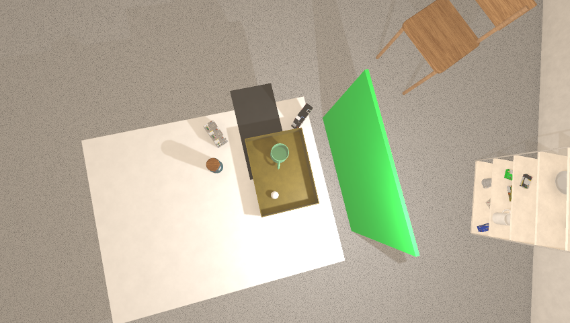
What depth does the camera see the jar seen at (214, 165) at? Spell it out.

one hundred twenty-nine centimetres

Is the mug seen at (279, 153) in front of the point at (365, 5), as seen from the camera? Return a boolean.

true

Quick check: how far is the mug seen at (279, 153) from the point at (321, 142)? Spell it out.

eighty-three centimetres

distance from camera to the box seen at (302, 116)? Spell it out.

one hundred thirty-two centimetres

Where along the depth axis is the point at (299, 207), counting from the camera? Spell it out.

one hundred thirty-seven centimetres

how far apart the jar seen at (214, 165) and the box seen at (302, 116)
Spell it out.

forty-eight centimetres

What is the Euclidean distance between the point at (142, 295) and the point at (25, 105)? Spell it out.

one hundred seventy-five centimetres

Depth of the point at (142, 295) from the viewer? Spell it out.

one hundred thirty-two centimetres

